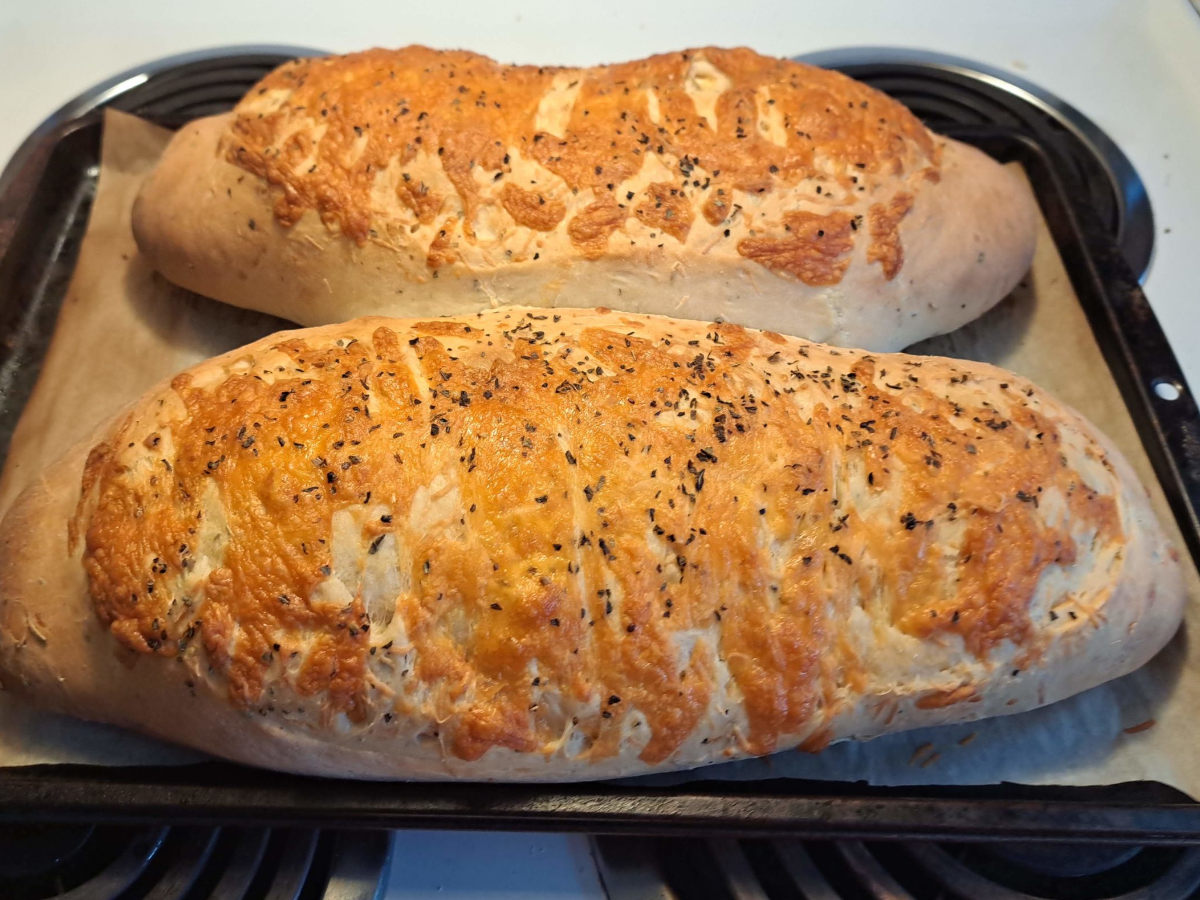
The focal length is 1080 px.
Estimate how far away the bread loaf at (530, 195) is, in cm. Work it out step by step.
Endpoints: (154, 167), (1035, 212)
True size ≈ 37.8 cm
Size in the image = √((1035 - 154)² + (212 - 167)²) = 882 px
Distance = focal length · true size / size in the image = 1080 · 37.8 / 882 = 46.3 cm
